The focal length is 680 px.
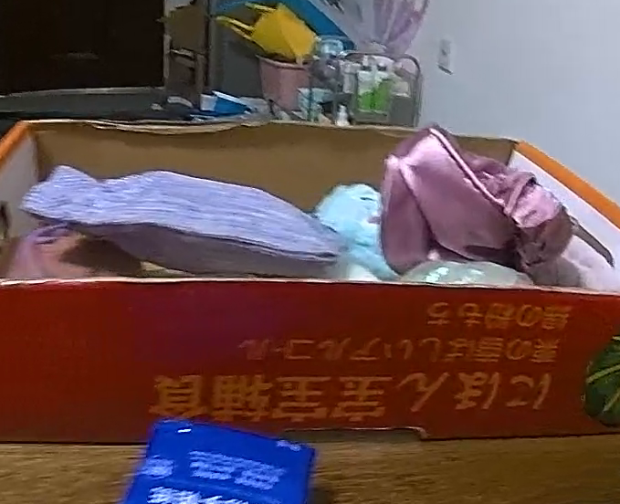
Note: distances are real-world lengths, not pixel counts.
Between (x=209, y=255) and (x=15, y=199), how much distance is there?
0.155 meters

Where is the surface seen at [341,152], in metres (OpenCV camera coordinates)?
(0.021, -0.064, 0.441)

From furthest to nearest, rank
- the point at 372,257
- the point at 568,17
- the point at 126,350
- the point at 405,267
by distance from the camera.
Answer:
the point at 568,17 > the point at 372,257 > the point at 405,267 > the point at 126,350

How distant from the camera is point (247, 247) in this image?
256 millimetres

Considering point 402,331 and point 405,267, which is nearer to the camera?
point 402,331

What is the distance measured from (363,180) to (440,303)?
0.230 m

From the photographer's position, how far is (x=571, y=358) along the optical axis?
0.252 metres

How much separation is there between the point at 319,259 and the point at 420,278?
0.052 metres

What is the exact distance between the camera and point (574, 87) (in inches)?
47.34

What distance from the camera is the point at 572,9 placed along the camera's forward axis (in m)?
1.187

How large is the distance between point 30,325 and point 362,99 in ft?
5.681

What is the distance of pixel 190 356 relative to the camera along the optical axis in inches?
8.84

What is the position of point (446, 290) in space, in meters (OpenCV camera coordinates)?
(0.046, 0.012, 0.228)

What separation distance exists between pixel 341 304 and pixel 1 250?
0.181 metres

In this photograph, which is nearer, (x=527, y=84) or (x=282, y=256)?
(x=282, y=256)

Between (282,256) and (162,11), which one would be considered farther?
(162,11)

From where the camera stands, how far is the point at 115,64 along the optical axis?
4448mm

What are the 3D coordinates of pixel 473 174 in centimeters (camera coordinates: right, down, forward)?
(6.7, -3.3, 27.4)

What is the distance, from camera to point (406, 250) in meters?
0.299

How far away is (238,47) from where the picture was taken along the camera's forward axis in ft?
9.145

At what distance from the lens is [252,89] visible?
9.520 feet

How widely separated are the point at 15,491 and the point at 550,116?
1.285 meters

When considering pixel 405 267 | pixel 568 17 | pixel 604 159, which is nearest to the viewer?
pixel 405 267
